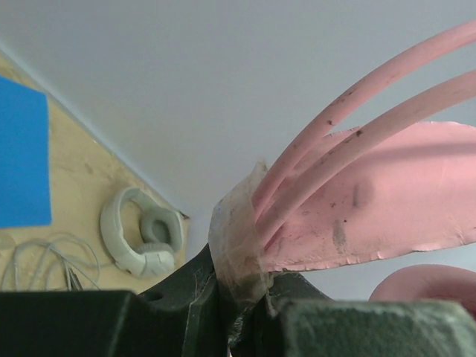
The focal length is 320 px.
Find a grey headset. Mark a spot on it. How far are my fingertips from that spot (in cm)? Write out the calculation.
Where the fingertips would meet: at (245, 235), depth ≈ 14.8 cm
Grey headset: at (146, 260), depth ≈ 63.9 cm
Forward = object depth - fingertip depth = 63.9 - 14.8 = 49.1 cm
Right of the fingertips ≈ -22.3 cm
Down from the fingertips ≈ 13.4 cm
Distance = sqrt(forward^2 + right^2 + down^2) = sqrt(49.1^2 + (-22.3)^2 + 13.4^2) = 55.6 cm
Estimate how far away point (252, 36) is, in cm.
53.9
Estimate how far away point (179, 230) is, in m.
0.74
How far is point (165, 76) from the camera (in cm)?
58.6
